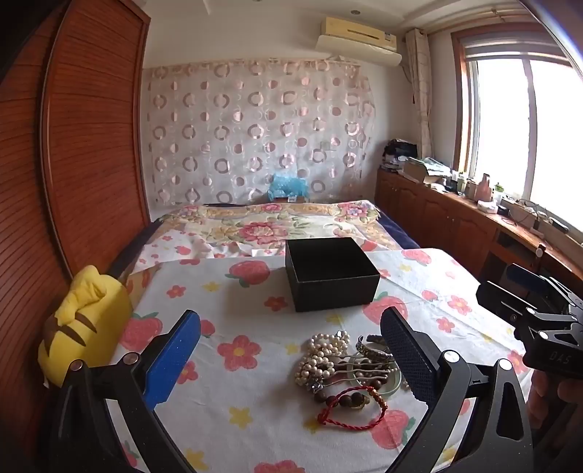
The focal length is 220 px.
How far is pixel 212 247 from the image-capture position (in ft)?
3.325

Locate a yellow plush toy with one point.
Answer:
(80, 324)

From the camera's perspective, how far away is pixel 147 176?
6.001 feet

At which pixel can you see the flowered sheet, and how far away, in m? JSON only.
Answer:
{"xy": [255, 418], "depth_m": 0.176}

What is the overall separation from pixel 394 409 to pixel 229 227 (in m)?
1.205

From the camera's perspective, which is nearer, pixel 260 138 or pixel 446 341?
pixel 446 341

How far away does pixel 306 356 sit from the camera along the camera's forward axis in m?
0.252

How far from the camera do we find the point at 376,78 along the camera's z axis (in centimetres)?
170.5

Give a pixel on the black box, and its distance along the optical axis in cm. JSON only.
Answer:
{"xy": [330, 273], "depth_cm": 40.5}

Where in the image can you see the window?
[528,127]

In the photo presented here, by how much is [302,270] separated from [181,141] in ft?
6.585

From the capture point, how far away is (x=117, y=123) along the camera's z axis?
71.7 centimetres

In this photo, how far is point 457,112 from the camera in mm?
1309

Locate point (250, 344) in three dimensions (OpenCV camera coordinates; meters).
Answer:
(-0.052, 0.124, 0.265)

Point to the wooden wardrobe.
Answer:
(84, 146)

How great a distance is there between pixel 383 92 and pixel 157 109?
226.8 cm

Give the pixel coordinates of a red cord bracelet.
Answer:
(352, 413)

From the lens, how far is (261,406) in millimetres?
190

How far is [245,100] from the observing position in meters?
1.694

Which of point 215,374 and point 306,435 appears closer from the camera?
point 306,435

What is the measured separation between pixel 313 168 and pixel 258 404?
215.8 centimetres

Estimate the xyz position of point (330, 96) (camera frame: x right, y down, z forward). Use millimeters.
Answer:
(377, -1446, 1771)

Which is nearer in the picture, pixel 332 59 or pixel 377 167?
pixel 332 59
